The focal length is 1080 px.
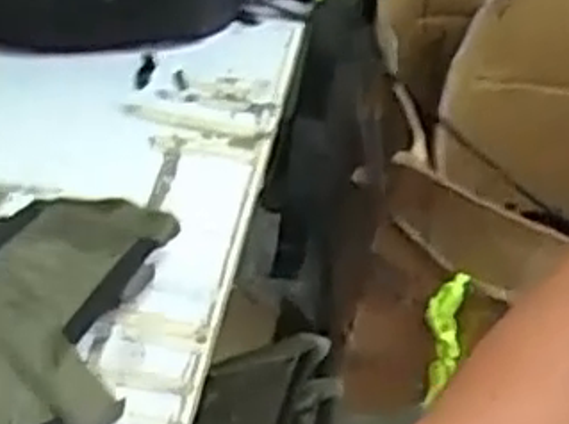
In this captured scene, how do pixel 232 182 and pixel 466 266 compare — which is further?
pixel 466 266

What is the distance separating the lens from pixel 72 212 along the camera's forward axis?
55.8 cm

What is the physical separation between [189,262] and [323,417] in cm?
11.2

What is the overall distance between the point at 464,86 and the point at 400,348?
362 millimetres

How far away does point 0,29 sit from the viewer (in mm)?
705

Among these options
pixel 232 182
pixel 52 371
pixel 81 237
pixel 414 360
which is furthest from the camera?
pixel 414 360

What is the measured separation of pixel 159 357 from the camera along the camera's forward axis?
54.4cm

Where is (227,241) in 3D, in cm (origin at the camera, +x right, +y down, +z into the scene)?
(-3.2, 1.7, 60.8)

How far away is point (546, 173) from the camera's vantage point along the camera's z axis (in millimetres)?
1386

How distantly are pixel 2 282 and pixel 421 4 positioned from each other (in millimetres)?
1007

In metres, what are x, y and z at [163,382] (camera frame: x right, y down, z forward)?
(-0.060, 0.085, 0.535)

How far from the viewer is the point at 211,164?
64.8 cm

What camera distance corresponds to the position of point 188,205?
62.0cm

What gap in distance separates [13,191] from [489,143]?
32.35 inches

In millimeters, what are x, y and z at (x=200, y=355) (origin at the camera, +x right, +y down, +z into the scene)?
(-43, 73, 549)

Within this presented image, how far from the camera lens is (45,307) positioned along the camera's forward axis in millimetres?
509

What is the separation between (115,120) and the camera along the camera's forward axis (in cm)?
69.0

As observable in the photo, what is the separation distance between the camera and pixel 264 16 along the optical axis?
76.3 cm

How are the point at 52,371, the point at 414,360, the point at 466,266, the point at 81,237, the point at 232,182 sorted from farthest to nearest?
the point at 414,360, the point at 466,266, the point at 232,182, the point at 81,237, the point at 52,371

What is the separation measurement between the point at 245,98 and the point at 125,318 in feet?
0.67

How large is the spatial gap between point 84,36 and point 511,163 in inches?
30.12

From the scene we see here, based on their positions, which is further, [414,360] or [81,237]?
[414,360]
